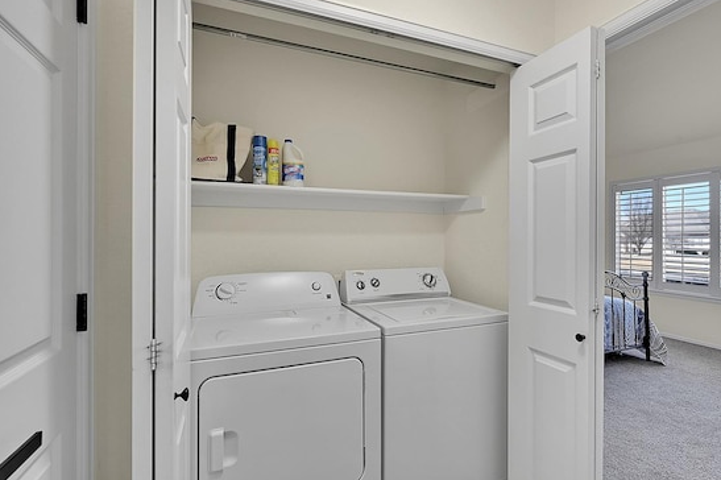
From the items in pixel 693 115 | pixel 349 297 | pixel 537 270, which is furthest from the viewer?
pixel 693 115

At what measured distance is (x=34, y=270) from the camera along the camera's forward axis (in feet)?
2.93

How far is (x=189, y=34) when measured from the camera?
4.68 feet

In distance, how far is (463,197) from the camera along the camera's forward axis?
2.35m

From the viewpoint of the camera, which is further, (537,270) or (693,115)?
(693,115)

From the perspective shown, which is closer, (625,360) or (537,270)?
(537,270)

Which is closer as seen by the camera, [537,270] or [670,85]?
[537,270]

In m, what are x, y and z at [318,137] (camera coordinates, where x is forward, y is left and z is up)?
(2.37, 0.25, 0.62)

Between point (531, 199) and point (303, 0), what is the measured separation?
1239 mm

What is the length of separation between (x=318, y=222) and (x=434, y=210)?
82 centimetres

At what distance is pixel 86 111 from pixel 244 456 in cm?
126

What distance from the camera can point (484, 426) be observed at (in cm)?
186

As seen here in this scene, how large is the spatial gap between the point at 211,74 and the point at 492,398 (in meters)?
2.22

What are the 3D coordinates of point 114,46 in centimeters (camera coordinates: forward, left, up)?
(130, 80, 63)

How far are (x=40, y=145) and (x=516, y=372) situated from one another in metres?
1.90

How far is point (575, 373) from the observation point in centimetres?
150

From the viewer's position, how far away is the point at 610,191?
5.32m

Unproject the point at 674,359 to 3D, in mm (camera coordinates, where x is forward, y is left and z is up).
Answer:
(4020, -3371, -1281)

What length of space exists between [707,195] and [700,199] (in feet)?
0.26

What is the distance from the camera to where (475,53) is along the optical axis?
1.75 metres

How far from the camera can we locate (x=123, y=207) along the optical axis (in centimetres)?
130

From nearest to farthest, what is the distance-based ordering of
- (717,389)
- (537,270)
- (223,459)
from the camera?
(223,459) → (537,270) → (717,389)

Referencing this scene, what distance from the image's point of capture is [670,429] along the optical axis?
2.59 meters
